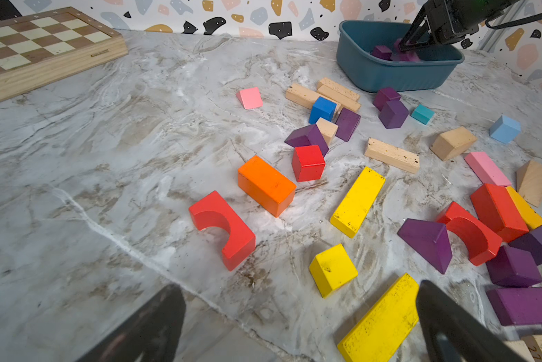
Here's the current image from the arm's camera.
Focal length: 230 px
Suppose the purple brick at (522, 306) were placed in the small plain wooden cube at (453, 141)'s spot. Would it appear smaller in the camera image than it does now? Yes.
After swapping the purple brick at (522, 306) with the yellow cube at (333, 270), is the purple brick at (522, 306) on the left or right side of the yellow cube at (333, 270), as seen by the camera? Left.
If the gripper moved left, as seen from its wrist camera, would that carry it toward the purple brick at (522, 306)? No.
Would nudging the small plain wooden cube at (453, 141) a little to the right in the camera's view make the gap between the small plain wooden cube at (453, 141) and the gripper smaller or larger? Larger.
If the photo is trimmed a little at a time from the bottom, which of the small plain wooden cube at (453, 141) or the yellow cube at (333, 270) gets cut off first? The yellow cube.
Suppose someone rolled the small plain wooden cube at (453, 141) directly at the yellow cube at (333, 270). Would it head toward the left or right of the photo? Left.
